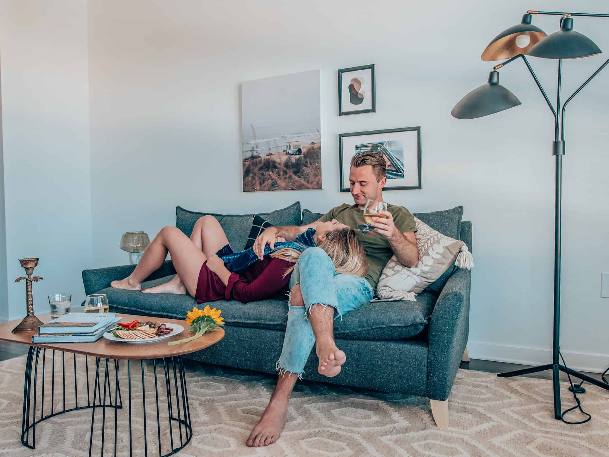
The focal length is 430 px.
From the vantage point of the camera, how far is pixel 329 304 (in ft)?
5.52

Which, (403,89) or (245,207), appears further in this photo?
(245,207)

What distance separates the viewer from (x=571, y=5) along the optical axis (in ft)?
7.63

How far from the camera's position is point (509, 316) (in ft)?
8.26

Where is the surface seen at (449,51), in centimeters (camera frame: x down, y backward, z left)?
(-105, -260, -87)

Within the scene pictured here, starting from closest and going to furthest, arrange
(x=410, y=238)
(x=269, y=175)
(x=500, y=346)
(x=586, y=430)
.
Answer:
(x=586, y=430), (x=410, y=238), (x=500, y=346), (x=269, y=175)

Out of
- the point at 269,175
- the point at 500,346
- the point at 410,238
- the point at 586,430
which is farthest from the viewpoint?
the point at 269,175

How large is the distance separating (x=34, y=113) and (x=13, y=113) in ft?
0.54

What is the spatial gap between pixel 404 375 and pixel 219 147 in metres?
2.23

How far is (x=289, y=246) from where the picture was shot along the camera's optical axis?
2.11 metres

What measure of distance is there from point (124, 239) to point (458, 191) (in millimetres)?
2350

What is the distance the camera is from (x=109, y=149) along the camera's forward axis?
3761 millimetres

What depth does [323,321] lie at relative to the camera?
5.47ft

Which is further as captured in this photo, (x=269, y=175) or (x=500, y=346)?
(x=269, y=175)

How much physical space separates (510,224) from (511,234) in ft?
0.18

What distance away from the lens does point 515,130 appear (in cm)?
247

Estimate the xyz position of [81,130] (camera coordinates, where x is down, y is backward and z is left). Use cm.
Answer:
(-86, -380, 196)

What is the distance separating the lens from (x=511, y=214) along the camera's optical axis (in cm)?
249

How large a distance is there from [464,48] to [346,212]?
122 cm

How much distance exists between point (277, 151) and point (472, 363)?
184cm

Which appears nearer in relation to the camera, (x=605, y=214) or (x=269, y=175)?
(x=605, y=214)

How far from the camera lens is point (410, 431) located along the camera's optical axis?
1.63 meters

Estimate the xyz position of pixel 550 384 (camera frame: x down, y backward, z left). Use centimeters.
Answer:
(75, -209, -118)
